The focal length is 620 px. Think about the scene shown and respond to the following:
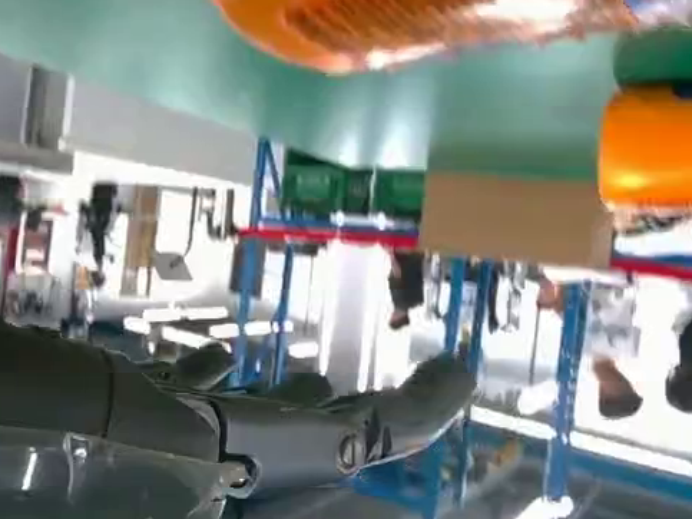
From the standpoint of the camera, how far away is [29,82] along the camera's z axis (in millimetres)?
1348

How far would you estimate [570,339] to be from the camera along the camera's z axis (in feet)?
9.265

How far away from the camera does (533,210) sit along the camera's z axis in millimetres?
830

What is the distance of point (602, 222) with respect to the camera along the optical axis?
0.827 meters
